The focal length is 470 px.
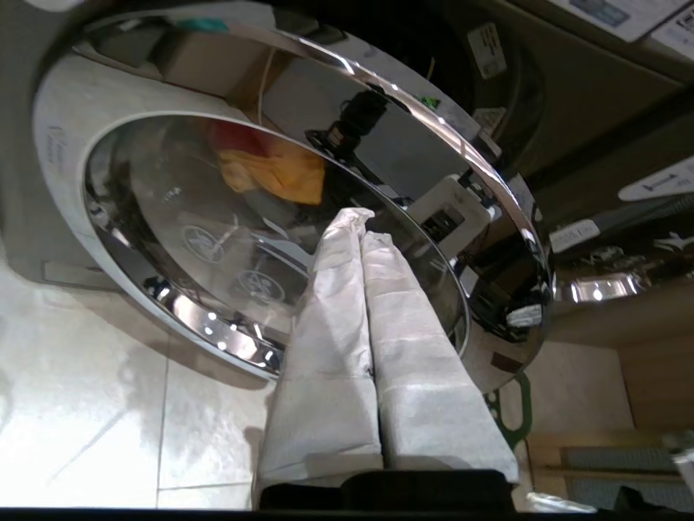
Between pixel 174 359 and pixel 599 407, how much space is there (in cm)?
145.4

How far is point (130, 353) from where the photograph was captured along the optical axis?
0.96 m

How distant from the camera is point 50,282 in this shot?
0.91m

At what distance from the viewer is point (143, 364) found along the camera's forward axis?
96.7 centimetres

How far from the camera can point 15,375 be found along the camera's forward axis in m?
0.84

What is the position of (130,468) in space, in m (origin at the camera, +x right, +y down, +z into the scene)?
(-0.429, 0.411, 0.886)

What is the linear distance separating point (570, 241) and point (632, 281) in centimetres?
39.4

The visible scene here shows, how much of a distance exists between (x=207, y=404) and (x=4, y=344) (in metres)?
0.42

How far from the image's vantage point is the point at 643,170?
63.0 centimetres

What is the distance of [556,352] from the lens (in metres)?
1.66

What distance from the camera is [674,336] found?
60.68 inches

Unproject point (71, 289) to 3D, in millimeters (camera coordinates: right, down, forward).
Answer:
(-583, 60, 944)

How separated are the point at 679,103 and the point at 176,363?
3.171 feet

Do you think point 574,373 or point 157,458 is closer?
point 157,458

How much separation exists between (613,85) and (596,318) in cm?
104.4

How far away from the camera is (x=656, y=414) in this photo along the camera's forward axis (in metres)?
1.62

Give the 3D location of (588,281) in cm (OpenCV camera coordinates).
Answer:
(53.5, 4.8, 108.1)

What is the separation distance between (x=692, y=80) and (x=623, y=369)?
151.6 cm

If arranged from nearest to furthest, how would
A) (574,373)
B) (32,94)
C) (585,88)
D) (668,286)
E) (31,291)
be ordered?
1. (32,94)
2. (585,88)
3. (31,291)
4. (668,286)
5. (574,373)

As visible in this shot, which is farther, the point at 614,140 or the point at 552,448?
the point at 552,448

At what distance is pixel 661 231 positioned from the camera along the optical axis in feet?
2.77

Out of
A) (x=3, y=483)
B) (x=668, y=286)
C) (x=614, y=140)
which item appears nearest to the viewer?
(x=614, y=140)
